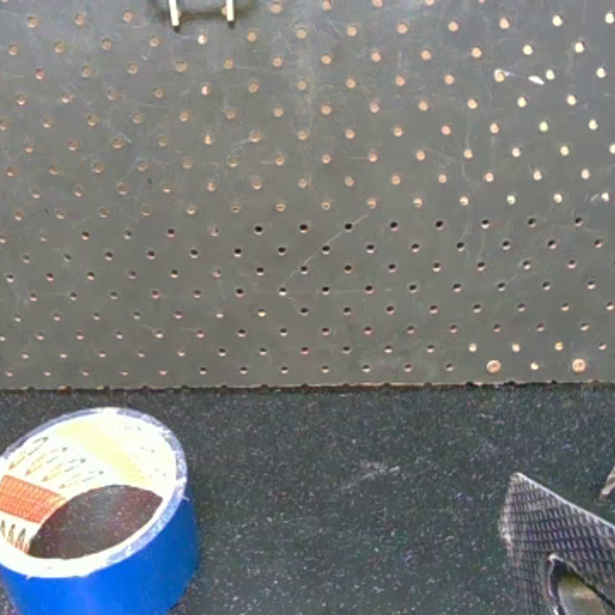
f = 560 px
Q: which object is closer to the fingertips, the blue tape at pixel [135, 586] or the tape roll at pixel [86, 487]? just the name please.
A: The blue tape
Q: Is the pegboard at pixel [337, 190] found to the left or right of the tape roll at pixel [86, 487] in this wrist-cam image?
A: Right
